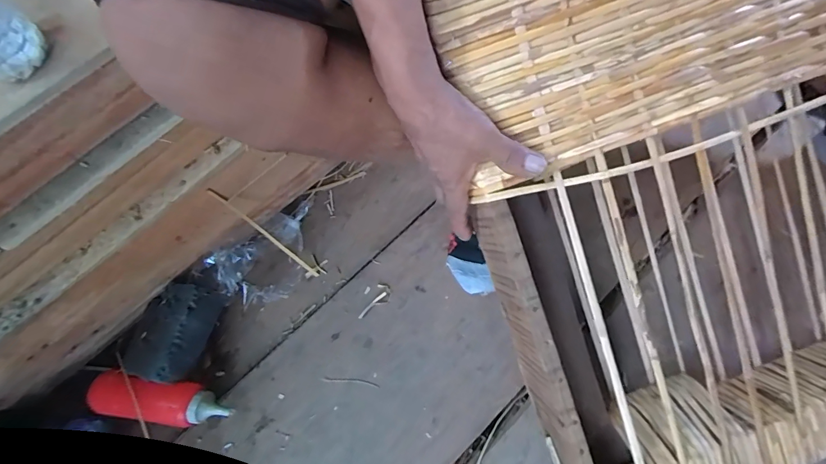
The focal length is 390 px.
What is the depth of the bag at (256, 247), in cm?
54.2
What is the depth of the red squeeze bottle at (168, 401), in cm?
48.8
